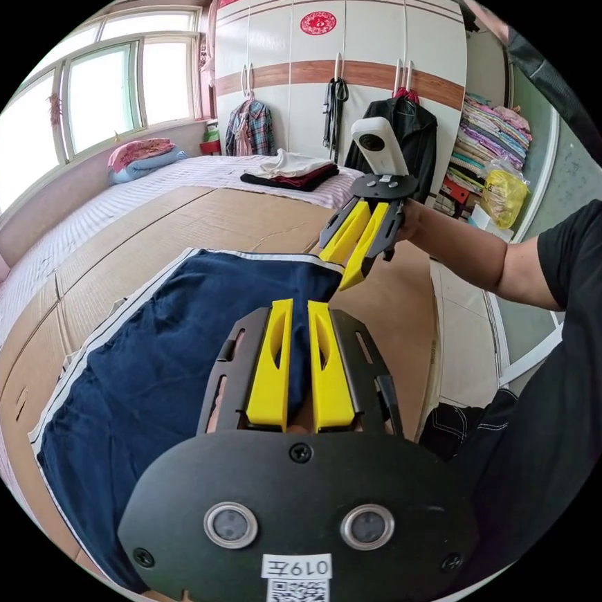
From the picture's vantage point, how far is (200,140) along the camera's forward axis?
1986mm

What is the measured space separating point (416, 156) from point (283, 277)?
1.750 meters

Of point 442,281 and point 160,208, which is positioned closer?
point 160,208

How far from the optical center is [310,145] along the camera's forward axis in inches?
65.78

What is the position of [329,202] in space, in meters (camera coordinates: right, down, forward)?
(0.106, -0.357, 0.651)

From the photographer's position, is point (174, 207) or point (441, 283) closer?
point (174, 207)

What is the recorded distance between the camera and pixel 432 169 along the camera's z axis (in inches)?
46.75

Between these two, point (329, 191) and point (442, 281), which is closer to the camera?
point (329, 191)

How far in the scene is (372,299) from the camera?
344 mm

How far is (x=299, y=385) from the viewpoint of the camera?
0.213m

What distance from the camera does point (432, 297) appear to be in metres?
0.369

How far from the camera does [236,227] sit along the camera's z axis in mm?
485

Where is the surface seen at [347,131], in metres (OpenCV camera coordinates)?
(0.463, -1.622, 1.421)

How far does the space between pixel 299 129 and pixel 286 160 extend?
4.437ft

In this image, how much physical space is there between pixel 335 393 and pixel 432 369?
0.288m

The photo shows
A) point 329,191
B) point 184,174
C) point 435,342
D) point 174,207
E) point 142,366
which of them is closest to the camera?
point 142,366

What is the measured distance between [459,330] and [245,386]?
1.622 metres

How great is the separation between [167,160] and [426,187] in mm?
2451

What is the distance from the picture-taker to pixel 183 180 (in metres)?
0.951

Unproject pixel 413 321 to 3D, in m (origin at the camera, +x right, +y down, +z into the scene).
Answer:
(0.205, 0.037, 0.321)

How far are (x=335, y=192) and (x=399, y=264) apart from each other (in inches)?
19.24

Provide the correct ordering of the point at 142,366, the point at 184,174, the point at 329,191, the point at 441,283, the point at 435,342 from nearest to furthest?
the point at 142,366
the point at 435,342
the point at 329,191
the point at 184,174
the point at 441,283

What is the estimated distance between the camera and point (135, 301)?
0.278 metres
